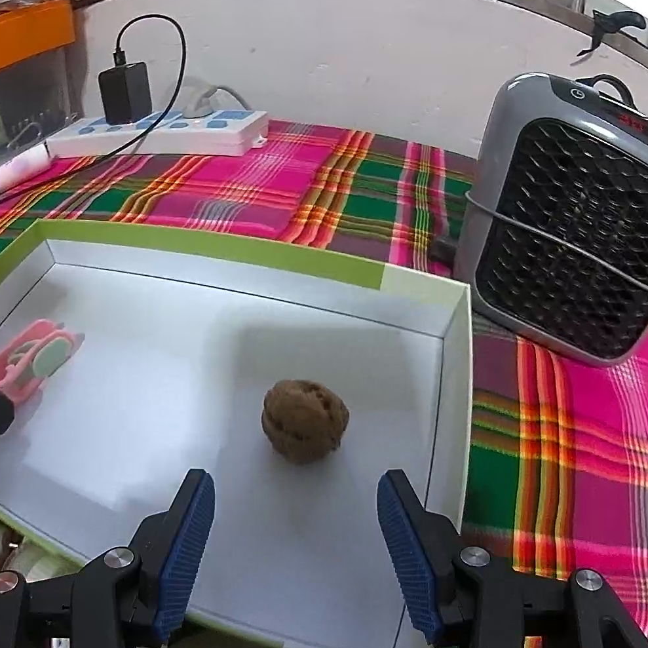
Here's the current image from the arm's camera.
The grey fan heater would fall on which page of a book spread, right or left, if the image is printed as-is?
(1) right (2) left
1
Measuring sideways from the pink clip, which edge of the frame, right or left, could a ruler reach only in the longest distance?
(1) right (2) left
1
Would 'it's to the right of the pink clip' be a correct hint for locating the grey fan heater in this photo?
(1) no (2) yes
2
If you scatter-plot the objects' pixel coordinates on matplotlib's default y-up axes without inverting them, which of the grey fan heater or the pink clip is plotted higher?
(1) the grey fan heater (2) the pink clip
2
